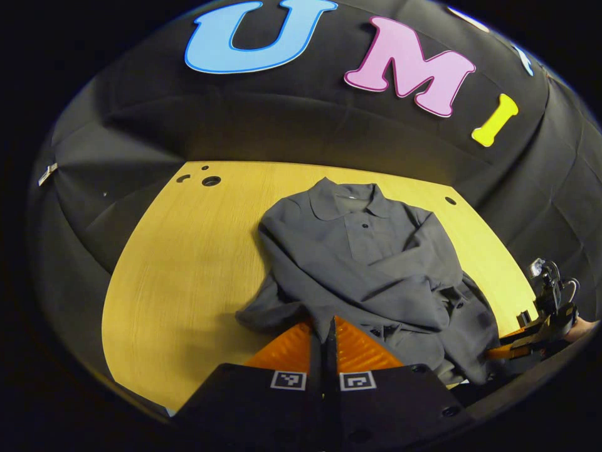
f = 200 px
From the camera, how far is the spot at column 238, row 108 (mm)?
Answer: 409
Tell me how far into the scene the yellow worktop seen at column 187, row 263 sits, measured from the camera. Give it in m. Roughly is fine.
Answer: 0.32
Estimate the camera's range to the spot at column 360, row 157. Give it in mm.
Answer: 565
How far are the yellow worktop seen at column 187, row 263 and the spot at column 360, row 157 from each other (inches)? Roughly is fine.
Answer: 22
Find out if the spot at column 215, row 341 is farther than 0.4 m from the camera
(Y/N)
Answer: N.
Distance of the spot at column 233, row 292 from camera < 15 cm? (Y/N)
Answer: N.
